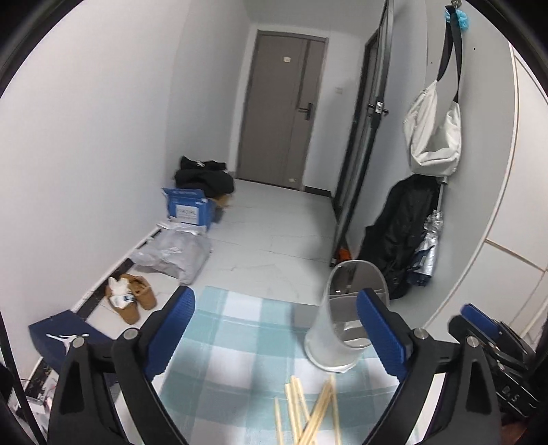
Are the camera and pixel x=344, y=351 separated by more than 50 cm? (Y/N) N
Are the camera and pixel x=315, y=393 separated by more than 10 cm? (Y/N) Y
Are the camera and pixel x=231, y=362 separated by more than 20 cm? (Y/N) Y
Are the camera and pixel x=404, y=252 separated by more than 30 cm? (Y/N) Y
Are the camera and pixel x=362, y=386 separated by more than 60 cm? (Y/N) N
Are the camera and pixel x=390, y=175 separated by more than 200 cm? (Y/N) N
